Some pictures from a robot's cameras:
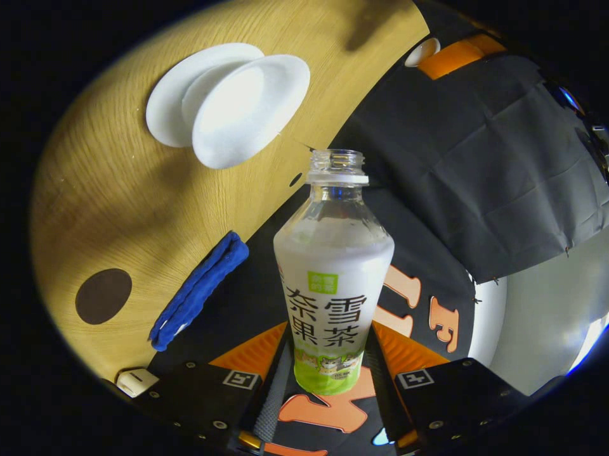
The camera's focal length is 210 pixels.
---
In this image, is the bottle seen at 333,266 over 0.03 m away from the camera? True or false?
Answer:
true
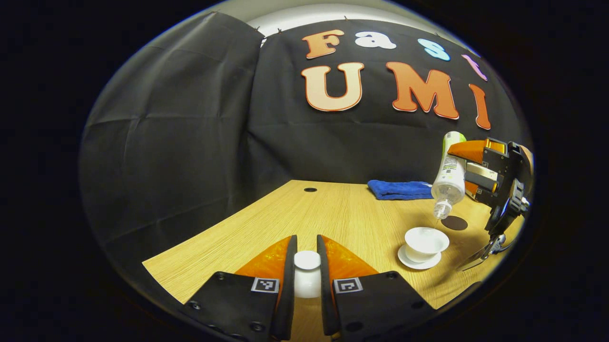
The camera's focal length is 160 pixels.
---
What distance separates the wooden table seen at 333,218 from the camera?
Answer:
0.412 m
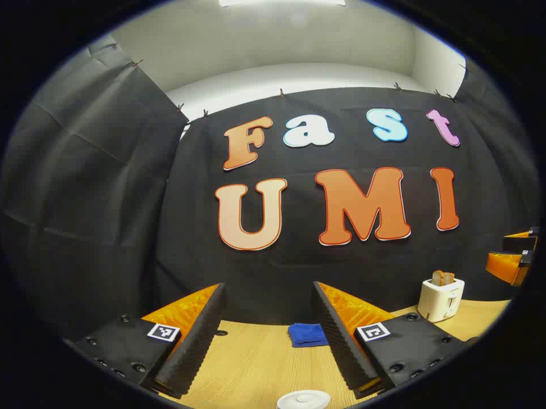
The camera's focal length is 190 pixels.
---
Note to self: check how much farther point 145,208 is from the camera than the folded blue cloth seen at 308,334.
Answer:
0.233 m
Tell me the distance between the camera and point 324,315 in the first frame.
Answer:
0.080 m
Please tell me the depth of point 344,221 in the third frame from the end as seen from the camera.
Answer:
0.079 m
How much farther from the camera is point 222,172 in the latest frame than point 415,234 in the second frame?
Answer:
0.645 m
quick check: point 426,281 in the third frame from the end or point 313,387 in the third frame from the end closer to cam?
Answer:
point 313,387 in the third frame from the end
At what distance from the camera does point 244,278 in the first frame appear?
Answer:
0.533 m
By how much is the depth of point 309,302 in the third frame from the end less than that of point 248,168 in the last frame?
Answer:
0.737 m
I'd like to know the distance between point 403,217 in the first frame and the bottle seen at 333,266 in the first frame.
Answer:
0.804 m
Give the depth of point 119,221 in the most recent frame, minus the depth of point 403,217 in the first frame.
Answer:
-0.243 m
